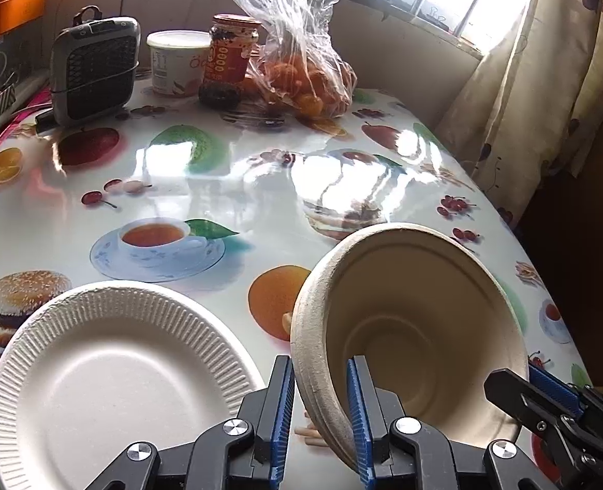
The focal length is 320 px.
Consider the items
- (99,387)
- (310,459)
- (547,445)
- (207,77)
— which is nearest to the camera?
(547,445)

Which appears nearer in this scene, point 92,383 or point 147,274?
point 92,383

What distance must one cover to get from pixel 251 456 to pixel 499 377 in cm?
12.5

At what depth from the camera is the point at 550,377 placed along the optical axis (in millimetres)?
129

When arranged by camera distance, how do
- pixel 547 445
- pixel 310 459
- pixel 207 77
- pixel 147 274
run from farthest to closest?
1. pixel 207 77
2. pixel 147 274
3. pixel 310 459
4. pixel 547 445

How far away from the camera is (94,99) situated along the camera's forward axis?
12.02 inches

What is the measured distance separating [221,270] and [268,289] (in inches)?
1.55

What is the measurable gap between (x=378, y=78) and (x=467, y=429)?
74.9cm

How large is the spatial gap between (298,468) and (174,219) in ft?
0.70

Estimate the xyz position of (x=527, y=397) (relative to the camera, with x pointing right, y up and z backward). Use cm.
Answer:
(10.8, -6.9, -11.0)

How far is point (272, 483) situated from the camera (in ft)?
0.20

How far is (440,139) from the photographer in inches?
31.10

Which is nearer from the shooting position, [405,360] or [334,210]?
[405,360]

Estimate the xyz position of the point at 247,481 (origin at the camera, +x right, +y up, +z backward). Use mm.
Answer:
(-14, -56, -60)

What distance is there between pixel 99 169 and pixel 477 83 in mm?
815

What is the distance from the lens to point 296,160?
1.207 feet

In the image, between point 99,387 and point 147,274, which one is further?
point 147,274

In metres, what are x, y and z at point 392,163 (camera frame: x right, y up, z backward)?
(0.129, 0.119, -0.437)

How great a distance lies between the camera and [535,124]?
49.0 cm

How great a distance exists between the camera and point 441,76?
27.24 inches

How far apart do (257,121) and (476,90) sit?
0.60m

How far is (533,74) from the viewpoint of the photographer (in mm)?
447

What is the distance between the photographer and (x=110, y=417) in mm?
132
